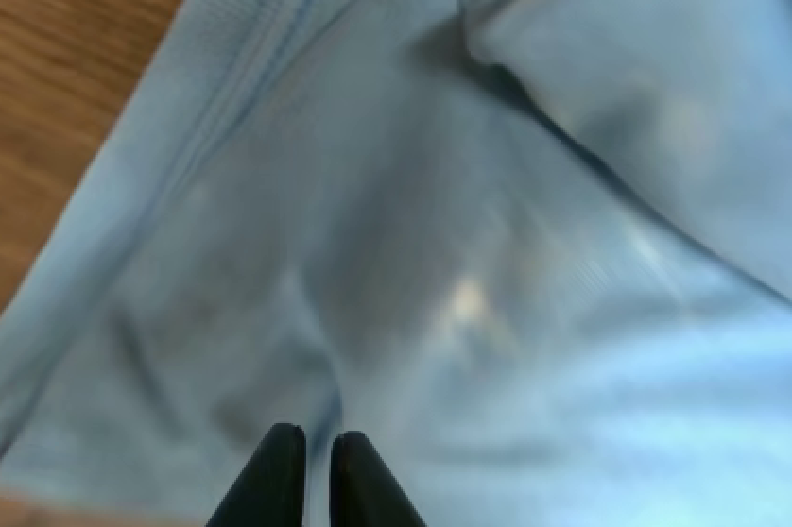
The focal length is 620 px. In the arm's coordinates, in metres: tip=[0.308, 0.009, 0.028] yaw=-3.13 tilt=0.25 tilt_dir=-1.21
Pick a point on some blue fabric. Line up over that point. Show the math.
Blue fabric: pixel (494, 216)
Going straight down, the gripper lands at: (333, 352)
Offset right in the image ≈ 0.032 m
Offset up in the image ≈ 0.032 m
Image right, in the arm's axes = (cos(yaw), sin(yaw)) = (cos(-3.13), sin(-3.13)) = (-1.000, -0.012)
Image up, in the arm's axes = (-sin(yaw), cos(yaw)) = (0.012, -1.000)
Move = offset right * image right + offset up * image up = 0.032 * (-1.000, -0.012) + 0.032 * (0.012, -1.000) = (-0.032, -0.032) m
New position = tip + move = (0.308, 0.009) + (-0.032, -0.032) = (0.276, -0.023) m
Length of the move = sqrt((-0.032)^2 + (-0.032)^2) = 0.045 m
Lined up to begin with (within 0.02 m)? 0.045 >= 0.02, so no
